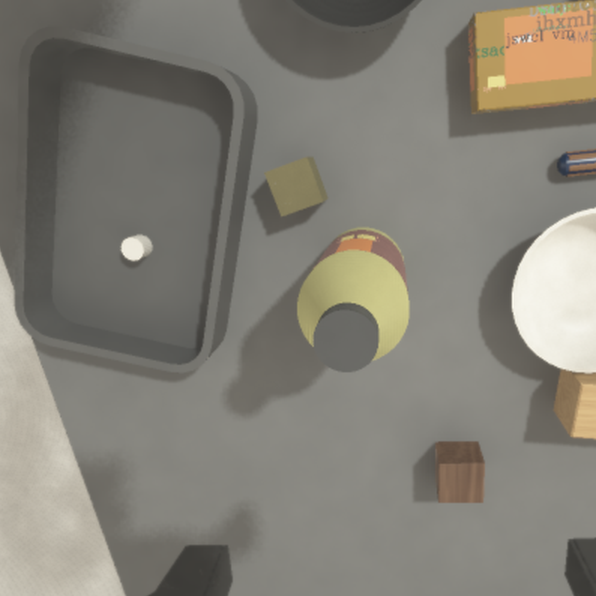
- the cube at (460, 472) sideways distance from gripper (centimetres; use signs: + is right): 6.0
- the cap sideways distance from gripper (centimetres; count right as positive): -17.7
- the bottle sideways distance from gripper (centimetres; count right as positive): -1.6
